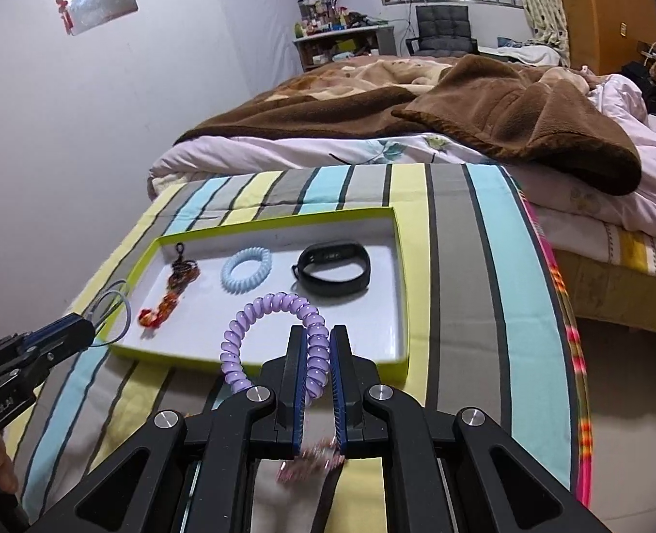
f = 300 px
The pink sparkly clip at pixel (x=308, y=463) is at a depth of 6 inches.
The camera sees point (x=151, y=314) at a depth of 10 inches.
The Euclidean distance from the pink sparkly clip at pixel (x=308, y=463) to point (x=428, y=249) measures 8 inches.
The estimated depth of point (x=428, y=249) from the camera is 10 inches.
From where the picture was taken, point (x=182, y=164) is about 26 inches away.
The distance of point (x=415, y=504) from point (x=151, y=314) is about 11 inches.
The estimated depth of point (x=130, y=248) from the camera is 15 inches.
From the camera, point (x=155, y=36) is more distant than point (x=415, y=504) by 37 inches.
